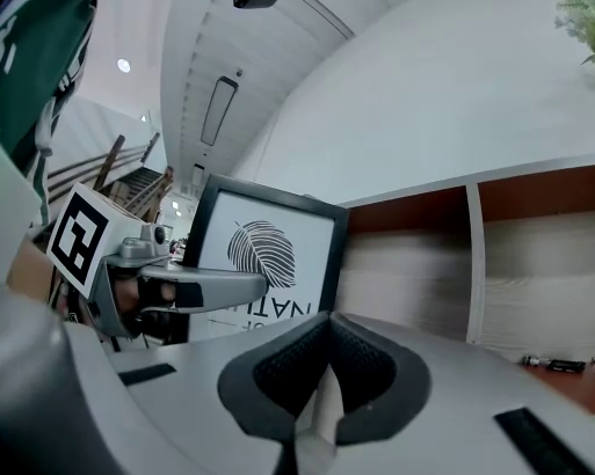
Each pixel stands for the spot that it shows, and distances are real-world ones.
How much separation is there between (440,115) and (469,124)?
81 millimetres

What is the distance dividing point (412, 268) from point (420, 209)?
0.126m

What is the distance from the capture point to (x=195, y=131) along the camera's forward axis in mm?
2495

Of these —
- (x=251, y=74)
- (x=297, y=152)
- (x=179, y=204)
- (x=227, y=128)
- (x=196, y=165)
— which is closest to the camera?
(x=297, y=152)

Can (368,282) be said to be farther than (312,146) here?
No

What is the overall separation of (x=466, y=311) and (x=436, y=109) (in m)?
0.442

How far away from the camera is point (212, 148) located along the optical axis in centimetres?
292.7

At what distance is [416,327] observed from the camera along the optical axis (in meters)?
0.244

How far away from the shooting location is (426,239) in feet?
0.867

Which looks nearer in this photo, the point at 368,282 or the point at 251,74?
the point at 368,282

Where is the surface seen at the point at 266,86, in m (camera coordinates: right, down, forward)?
(-0.414, -1.659, 1.569)

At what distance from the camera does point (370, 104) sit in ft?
1.554

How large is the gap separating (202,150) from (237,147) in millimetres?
825

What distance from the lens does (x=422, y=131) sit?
0.301 m

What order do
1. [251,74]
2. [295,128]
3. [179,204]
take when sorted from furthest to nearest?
[179,204]
[251,74]
[295,128]

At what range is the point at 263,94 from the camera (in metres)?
1.686

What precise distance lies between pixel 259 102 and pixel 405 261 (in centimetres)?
237.4

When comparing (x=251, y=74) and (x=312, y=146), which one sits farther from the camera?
(x=251, y=74)

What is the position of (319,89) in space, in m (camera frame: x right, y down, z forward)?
(0.108, -0.951, 0.904)

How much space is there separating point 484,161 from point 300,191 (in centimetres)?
61.3

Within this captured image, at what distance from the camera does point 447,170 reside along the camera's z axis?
9.74 inches

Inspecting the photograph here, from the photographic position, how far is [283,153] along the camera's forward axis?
40.94 inches

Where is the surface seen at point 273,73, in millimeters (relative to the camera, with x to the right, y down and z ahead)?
(-325, -1683, 1403)
